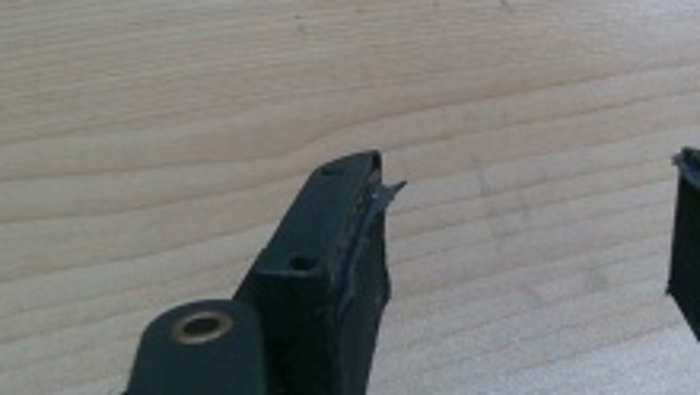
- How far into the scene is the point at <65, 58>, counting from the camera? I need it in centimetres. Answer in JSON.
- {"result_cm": 21.7}
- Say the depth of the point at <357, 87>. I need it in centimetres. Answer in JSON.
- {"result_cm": 20.0}
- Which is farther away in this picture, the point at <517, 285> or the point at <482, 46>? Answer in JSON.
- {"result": "point at <482, 46>"}
